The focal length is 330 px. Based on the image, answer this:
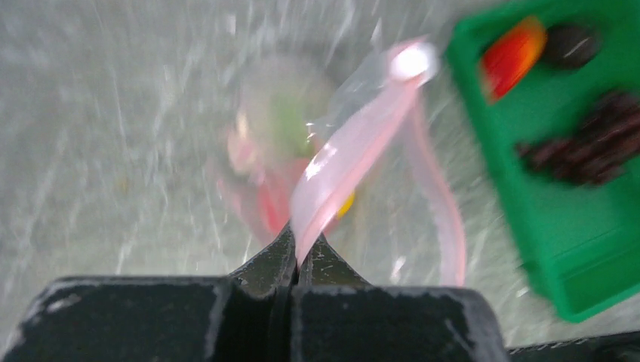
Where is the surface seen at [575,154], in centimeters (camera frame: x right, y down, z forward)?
(30.6, -3.4, 38.4)

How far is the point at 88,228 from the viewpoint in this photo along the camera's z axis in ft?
1.196

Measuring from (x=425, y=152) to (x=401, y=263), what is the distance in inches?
5.62

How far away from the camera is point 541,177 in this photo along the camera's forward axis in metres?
0.429

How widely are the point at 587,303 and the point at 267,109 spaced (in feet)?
1.444

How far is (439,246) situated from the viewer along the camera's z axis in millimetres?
413

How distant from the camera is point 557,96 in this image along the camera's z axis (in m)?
0.430

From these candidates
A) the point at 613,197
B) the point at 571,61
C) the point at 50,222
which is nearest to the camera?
the point at 50,222

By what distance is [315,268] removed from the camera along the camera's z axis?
0.086 m

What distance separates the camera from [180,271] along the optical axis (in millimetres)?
377

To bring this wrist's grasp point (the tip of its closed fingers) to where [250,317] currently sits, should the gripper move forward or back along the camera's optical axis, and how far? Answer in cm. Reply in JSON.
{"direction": "back", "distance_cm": 10.6}

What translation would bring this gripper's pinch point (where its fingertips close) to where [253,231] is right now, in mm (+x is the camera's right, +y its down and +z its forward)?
(-71, 40, 237)

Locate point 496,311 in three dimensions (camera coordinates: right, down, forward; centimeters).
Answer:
(23.2, 16.8, 42.2)

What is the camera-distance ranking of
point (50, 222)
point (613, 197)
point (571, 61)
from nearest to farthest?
1. point (50, 222)
2. point (571, 61)
3. point (613, 197)

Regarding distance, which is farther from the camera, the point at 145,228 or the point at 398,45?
the point at 398,45

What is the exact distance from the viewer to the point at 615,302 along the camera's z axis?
0.376 metres

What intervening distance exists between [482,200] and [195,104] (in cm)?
37.6

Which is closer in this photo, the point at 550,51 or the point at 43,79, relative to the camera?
the point at 43,79

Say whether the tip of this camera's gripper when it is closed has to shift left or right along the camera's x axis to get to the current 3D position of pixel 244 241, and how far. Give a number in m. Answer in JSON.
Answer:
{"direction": "left", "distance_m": 0.082}

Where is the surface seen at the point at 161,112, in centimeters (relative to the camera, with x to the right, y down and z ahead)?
(-18.3, -8.1, 37.5)

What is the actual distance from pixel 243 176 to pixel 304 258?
11.97 inches

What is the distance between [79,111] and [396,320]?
44.4cm

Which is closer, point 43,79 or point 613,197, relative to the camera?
point 43,79

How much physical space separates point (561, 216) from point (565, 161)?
3.30 inches

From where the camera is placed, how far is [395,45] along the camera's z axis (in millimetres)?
408

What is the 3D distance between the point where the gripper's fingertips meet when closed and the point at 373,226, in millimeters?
267

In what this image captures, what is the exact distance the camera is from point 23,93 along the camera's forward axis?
35.8 centimetres
